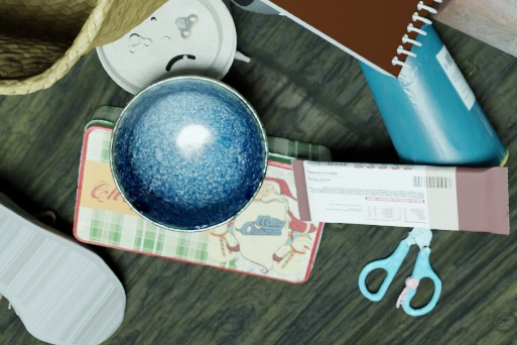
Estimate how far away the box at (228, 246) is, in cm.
76.4
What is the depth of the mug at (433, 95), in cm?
69.5
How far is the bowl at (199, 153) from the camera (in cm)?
68.9
